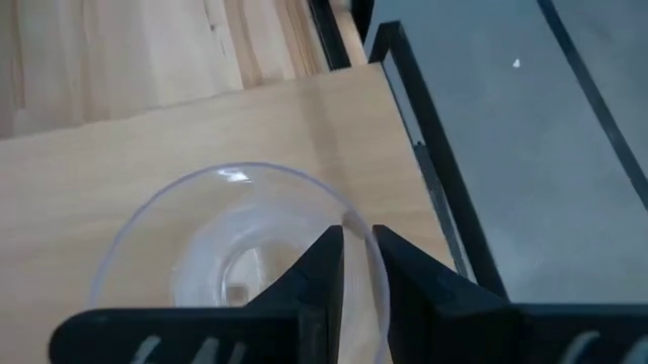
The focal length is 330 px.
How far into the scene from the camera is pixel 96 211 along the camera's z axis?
15.7 centimetres

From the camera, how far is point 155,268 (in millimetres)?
149

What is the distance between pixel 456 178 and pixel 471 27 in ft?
4.78

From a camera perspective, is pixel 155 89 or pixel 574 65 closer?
pixel 155 89

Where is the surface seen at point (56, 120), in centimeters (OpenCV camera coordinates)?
(-26.4, -6.0, 31.3)

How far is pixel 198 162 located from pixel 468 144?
1191mm

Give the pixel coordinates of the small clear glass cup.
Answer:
[238,243]

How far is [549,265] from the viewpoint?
1.10 metres

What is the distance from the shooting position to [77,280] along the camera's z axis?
0.487 ft

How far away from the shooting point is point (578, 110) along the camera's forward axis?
4.225ft

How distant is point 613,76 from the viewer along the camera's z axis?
1340 millimetres

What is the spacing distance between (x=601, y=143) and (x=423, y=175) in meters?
1.48

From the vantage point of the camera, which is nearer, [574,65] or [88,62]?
[88,62]

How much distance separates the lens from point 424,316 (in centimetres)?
6.3

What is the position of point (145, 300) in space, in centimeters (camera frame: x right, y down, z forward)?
(-8.3, 5.3, 14.6)

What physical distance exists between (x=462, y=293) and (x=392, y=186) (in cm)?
11.3

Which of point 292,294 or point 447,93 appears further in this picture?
point 447,93

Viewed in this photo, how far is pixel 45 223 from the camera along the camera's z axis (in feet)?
0.50
